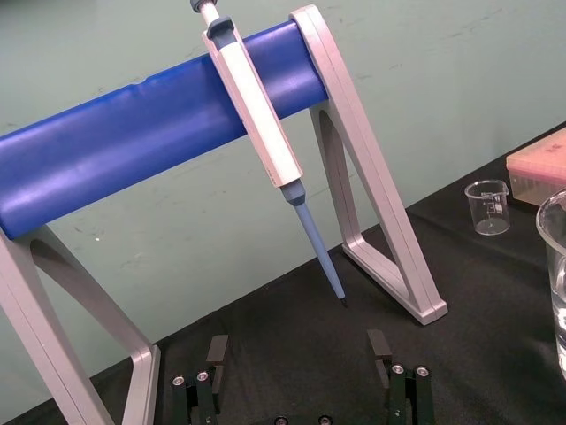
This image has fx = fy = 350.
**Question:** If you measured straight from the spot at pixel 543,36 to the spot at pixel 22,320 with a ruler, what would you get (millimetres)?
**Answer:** 1041 mm

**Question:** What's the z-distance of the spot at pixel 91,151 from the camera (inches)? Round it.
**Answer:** 10 in

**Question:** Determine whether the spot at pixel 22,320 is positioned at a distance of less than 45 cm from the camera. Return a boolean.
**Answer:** true

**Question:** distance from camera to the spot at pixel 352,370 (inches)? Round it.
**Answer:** 11 in

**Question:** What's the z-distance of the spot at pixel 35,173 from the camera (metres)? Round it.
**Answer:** 0.25 m

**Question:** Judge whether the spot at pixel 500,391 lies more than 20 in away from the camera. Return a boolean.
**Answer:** false

